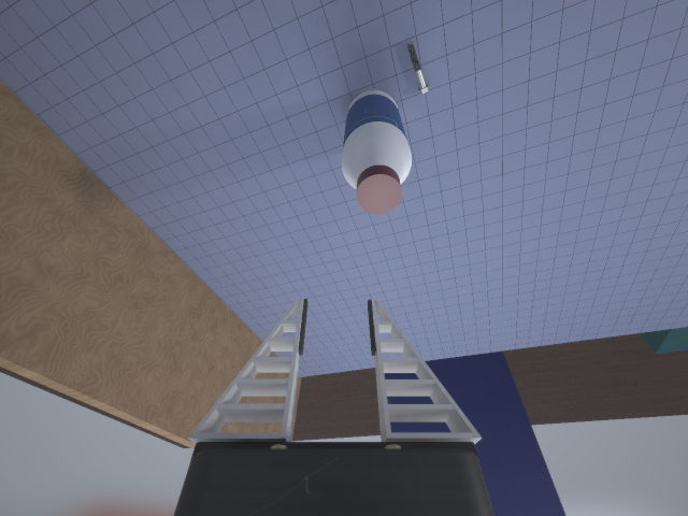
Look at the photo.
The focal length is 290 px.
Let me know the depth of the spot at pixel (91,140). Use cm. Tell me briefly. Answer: In this image, the depth of the spot at pixel (91,140) is roughly 32.9 cm.
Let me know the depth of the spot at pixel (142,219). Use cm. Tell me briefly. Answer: In this image, the depth of the spot at pixel (142,219) is roughly 40.3 cm.
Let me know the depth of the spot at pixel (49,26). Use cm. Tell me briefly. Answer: In this image, the depth of the spot at pixel (49,26) is roughly 26.0 cm.
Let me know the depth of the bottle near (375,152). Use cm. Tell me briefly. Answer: In this image, the depth of the bottle near (375,152) is roughly 20.1 cm.
